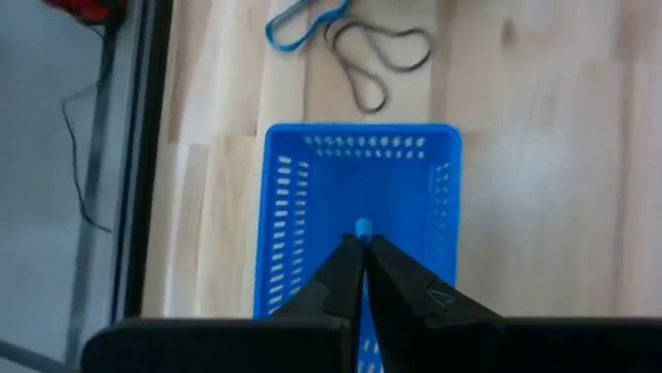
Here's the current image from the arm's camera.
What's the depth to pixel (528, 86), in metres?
0.219 m
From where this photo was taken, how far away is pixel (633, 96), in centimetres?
20.3 cm
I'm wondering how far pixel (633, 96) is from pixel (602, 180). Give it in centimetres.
5.4 cm
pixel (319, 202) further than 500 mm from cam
no
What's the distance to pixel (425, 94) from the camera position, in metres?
0.236 m
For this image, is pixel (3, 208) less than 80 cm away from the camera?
no
